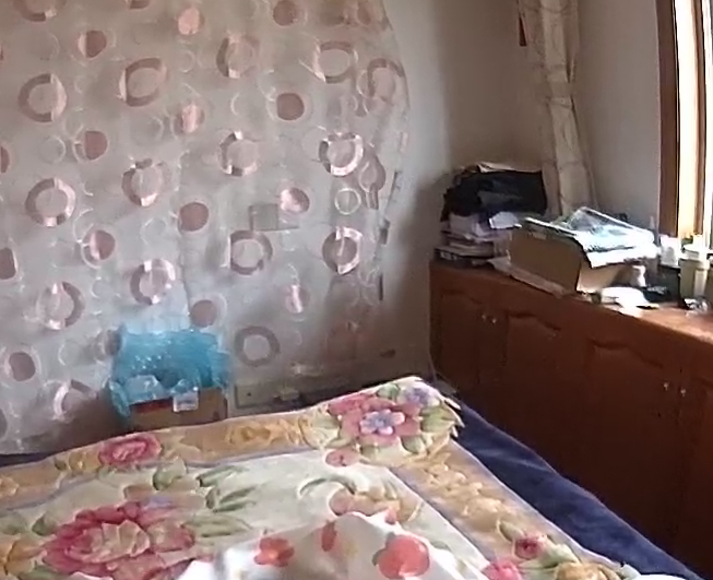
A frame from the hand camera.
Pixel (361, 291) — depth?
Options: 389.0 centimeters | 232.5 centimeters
232.5 centimeters
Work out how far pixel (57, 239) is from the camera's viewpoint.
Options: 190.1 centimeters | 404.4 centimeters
190.1 centimeters
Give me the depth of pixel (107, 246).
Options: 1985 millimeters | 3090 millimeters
1985 millimeters
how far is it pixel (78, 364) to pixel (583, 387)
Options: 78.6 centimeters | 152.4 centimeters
152.4 centimeters
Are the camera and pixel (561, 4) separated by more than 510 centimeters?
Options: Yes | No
No
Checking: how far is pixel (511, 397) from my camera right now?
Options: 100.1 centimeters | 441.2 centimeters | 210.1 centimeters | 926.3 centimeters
210.1 centimeters
